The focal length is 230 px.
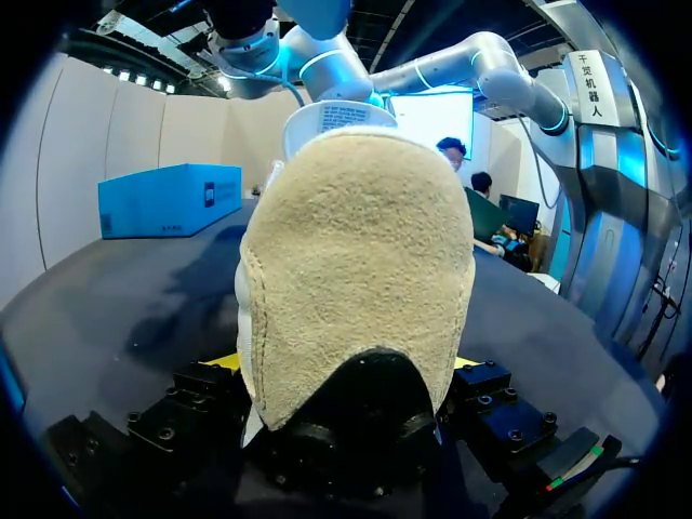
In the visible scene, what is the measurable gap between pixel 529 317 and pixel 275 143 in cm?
261.0

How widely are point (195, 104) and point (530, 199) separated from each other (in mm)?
4087

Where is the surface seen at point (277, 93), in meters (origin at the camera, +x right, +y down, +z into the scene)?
(-0.750, -1.942, 1.979)

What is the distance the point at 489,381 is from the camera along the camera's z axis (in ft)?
0.199

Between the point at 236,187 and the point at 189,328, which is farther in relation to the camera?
the point at 236,187

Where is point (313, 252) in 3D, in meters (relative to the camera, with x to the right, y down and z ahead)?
(-0.007, -0.003, 0.053)

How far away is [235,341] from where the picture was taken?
5.77 inches

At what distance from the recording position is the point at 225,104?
2.006 metres

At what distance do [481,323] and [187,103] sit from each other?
296.3 cm

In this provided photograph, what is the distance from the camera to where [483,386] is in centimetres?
6.0

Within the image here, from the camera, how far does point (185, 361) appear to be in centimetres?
11.6

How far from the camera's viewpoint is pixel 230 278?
0.771 ft

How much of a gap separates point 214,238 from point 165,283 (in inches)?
7.20

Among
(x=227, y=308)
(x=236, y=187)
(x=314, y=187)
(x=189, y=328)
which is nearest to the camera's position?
(x=314, y=187)

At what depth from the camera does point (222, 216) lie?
529mm

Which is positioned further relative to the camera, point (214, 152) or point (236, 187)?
point (214, 152)

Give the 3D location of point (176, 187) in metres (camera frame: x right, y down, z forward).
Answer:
(-0.309, -0.143, 0.323)

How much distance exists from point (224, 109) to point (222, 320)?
2996 millimetres

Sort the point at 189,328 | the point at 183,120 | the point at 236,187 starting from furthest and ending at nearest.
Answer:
the point at 183,120, the point at 236,187, the point at 189,328

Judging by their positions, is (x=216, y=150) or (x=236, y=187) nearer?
(x=236, y=187)

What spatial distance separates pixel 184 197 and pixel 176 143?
7.715 feet

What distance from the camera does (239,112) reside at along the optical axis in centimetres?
204.2

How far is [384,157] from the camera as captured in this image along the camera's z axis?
0.164 feet
